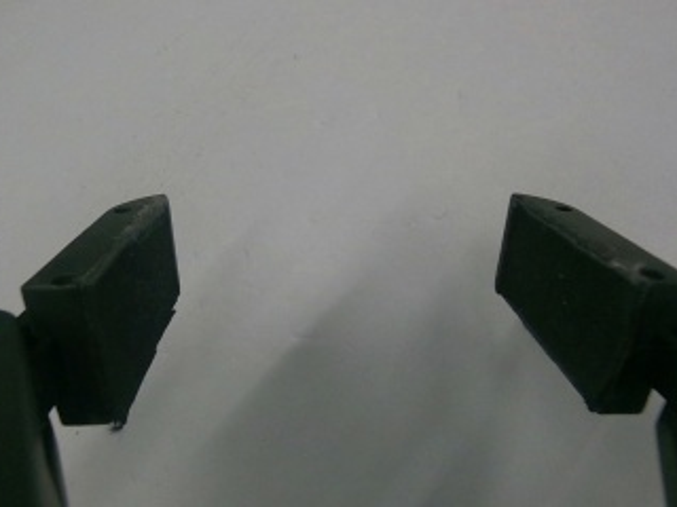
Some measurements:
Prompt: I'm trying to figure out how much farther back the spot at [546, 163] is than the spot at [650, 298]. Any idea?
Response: 6.5 centimetres.

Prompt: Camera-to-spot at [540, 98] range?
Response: 14.8 centimetres.

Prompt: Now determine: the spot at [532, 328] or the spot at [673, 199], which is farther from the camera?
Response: The spot at [673, 199].

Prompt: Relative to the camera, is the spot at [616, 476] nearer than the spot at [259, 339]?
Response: Yep.

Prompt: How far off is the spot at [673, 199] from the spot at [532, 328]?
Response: 6.2 centimetres.

